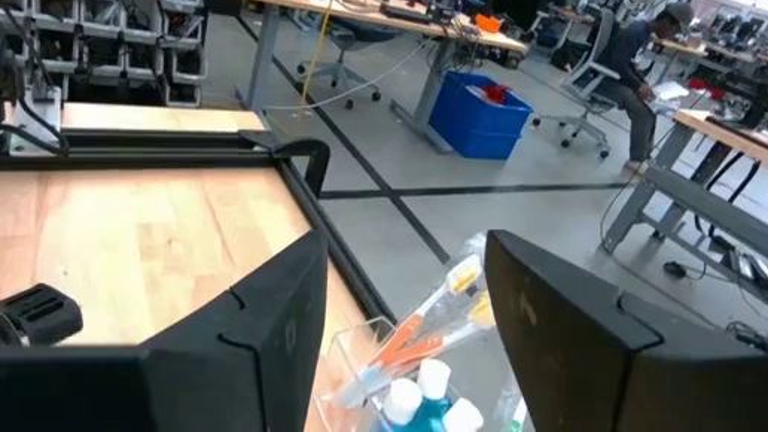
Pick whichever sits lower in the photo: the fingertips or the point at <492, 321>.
the point at <492, 321>
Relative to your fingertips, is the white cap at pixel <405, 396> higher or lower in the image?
lower
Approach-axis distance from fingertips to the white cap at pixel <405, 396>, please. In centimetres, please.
around 15.7 cm
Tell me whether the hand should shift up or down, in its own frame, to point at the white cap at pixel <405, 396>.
down
